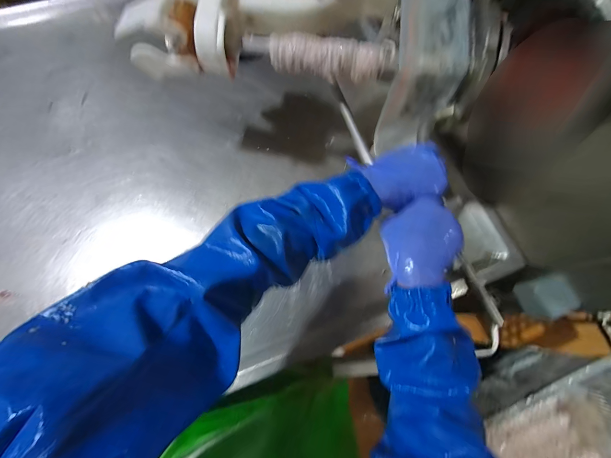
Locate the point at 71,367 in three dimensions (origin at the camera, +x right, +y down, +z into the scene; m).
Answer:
(-0.141, 0.084, 0.168)

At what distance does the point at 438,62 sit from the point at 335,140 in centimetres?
34.6

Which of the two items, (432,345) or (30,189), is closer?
(432,345)

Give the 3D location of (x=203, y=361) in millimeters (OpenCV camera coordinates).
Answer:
(-78, 102, 213)

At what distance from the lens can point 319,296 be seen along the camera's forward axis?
58.2 cm

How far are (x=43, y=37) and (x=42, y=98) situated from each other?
0.659 feet

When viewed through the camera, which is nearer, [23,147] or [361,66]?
[361,66]

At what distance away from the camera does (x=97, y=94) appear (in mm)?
725

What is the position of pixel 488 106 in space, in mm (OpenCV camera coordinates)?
(385, -259, 586)

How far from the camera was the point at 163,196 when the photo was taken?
25.50 inches

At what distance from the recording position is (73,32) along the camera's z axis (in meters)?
0.751

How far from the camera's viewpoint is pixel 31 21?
2.527ft

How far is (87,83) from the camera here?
735 millimetres

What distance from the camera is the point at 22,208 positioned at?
2.063 feet

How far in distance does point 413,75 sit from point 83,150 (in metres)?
0.749

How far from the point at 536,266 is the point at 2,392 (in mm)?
785

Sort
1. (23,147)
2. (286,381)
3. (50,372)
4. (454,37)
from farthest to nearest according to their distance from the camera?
(23,147), (286,381), (454,37), (50,372)

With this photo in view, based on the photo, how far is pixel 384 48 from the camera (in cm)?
41.5

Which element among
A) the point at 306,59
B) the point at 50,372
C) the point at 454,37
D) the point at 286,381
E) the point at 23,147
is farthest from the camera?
the point at 23,147

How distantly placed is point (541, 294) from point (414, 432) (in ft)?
1.597

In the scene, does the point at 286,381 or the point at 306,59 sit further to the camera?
the point at 286,381

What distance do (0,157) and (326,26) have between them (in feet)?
2.692

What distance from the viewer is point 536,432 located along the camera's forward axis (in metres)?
0.756
